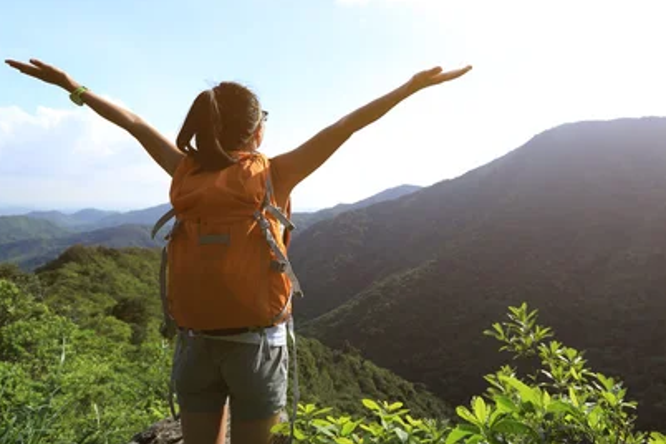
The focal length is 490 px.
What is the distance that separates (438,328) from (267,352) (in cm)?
7457

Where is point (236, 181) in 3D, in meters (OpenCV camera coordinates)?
(-0.40, -0.17, 2.09)

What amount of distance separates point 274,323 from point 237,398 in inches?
12.6

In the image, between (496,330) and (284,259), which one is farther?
(496,330)

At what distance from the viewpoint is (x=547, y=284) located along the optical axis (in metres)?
74.1

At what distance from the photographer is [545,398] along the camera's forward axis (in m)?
1.65

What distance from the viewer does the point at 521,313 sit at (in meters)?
3.00

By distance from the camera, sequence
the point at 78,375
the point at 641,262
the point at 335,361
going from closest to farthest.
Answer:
1. the point at 78,375
2. the point at 335,361
3. the point at 641,262

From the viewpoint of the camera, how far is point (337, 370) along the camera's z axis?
50334 mm

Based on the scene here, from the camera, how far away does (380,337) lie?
75.6 m

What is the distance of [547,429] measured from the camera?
1.93 metres

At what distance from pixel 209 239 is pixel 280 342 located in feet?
1.71

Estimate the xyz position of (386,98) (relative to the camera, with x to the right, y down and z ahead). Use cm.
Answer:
(24, -55, 214)

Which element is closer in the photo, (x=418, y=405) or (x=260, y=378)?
(x=260, y=378)

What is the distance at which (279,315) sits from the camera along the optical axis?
6.89 feet

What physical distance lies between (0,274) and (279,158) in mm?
20855

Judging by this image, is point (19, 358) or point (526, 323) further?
point (19, 358)

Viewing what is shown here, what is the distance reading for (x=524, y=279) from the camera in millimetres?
76252

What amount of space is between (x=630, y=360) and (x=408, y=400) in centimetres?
2903

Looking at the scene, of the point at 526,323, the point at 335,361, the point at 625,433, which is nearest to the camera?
the point at 625,433

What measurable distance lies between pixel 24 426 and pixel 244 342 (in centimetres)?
260

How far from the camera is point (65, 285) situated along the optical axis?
26.4 meters

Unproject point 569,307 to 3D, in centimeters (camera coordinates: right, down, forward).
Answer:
(3348, 1204, 6838)
